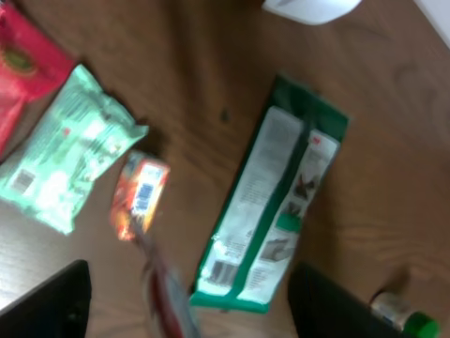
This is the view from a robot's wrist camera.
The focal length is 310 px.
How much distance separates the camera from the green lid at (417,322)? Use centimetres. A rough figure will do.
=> Estimated at 50 centimetres.
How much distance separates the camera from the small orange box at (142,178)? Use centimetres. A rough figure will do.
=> Estimated at 27 centimetres.
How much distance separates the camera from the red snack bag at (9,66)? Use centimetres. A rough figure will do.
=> Estimated at 22 centimetres.
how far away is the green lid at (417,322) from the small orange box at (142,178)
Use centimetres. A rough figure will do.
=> Best guess: 54 centimetres.
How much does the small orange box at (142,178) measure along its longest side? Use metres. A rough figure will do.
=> 0.08 metres, roughly.
